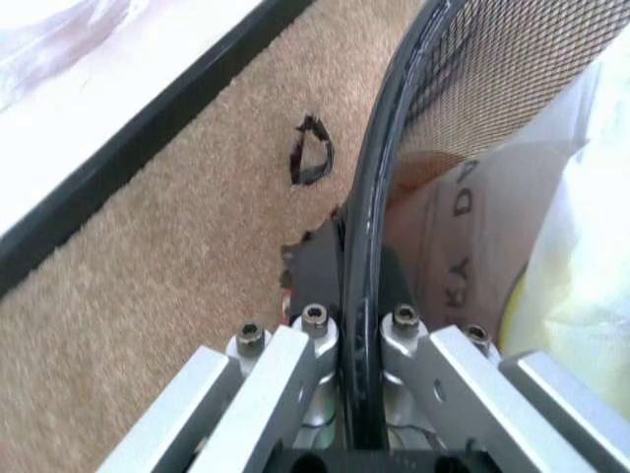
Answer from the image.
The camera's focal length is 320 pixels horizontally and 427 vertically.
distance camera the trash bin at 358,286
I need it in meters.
0.095

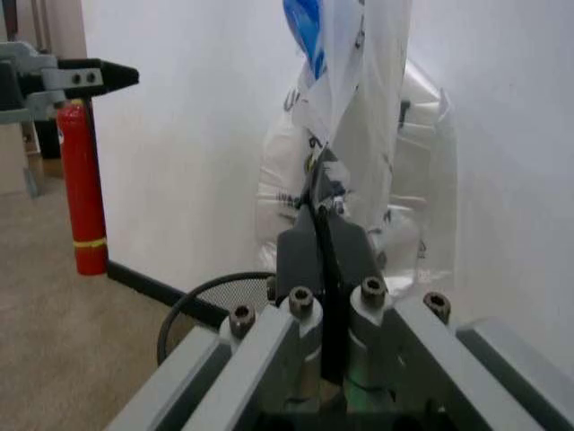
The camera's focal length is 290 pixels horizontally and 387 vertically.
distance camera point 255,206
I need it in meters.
0.675

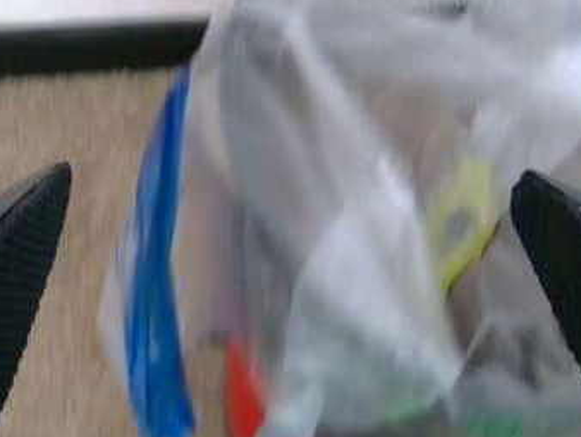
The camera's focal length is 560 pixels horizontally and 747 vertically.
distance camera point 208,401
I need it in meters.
0.455

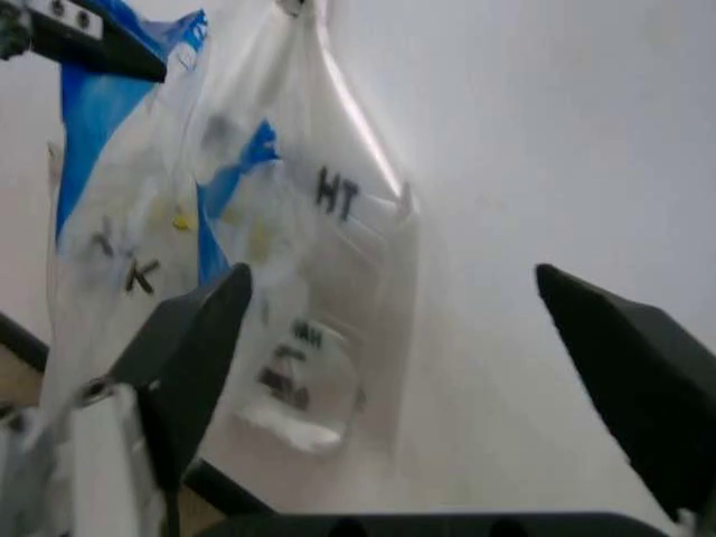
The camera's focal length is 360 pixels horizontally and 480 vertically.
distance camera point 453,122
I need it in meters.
0.360

